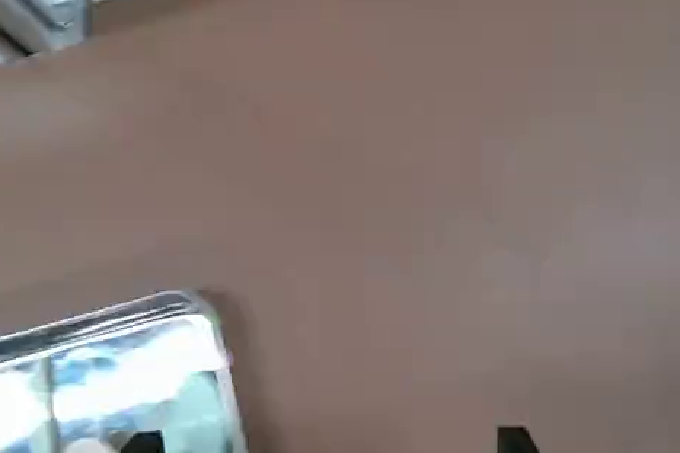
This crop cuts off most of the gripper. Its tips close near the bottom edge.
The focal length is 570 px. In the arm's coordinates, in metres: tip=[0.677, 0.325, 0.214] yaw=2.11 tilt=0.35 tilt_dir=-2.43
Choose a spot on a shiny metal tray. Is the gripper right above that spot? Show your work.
Shiny metal tray: pixel (18, 417)
Spot straight below the gripper: (376, 394)
Offset right in the picture ≈ -0.233 m
Offset up in the picture ≈ -0.014 m
Picture right, in the arm's axes = (cos(yaw), sin(yaw)) = (cos(2.11), sin(2.11)) = (-0.513, 0.858)
Picture up, in the arm's axes = (-sin(yaw), cos(yaw)) = (-0.858, -0.513)
Move = offset right * picture right + offset up * picture up = -0.233 * (-0.513, 0.858) + (-0.014) * (-0.858, -0.513) = (0.132, -0.193) m
Goal = tip + move = (0.677, 0.325) + (0.132, -0.193) = (0.809, 0.132) m
Length of the move = sqrt(0.132^2 + (-0.193)^2) = 0.234 m
Lined up (within 0.02 m)? 0.234 >= 0.02, so no
